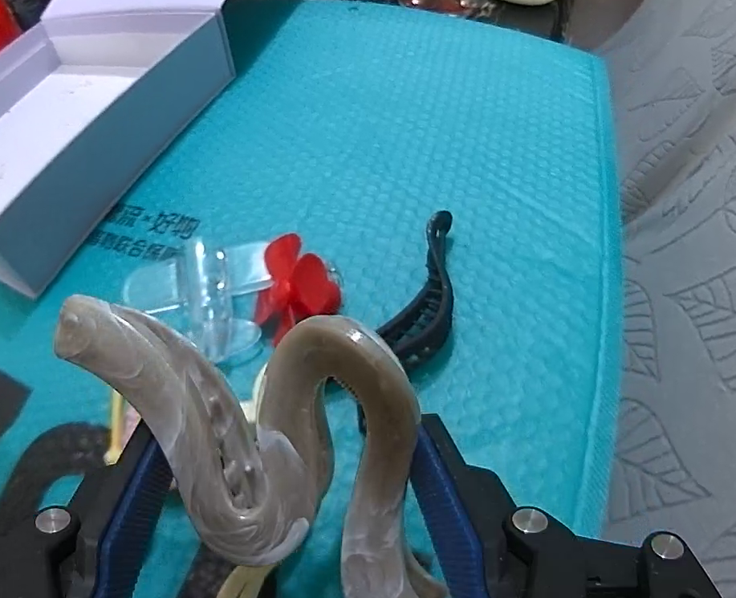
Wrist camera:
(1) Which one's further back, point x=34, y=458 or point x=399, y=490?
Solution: point x=34, y=458
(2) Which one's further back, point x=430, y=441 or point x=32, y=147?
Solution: point x=32, y=147
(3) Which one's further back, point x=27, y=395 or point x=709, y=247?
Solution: point x=709, y=247
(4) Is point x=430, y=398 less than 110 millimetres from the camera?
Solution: no
